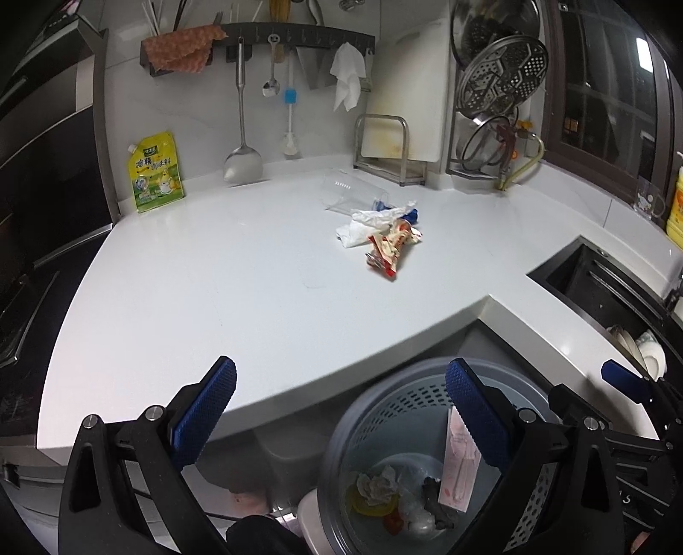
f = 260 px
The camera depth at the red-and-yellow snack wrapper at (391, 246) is 262 mm.
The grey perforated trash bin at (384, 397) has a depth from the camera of 247 mm.
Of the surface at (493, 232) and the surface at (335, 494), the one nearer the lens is the surface at (335, 494).
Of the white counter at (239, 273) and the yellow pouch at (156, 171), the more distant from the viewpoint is the yellow pouch.
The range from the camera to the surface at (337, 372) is 181 mm.
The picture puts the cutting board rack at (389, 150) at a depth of 585 mm.
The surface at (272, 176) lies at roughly 636 mm from the camera.
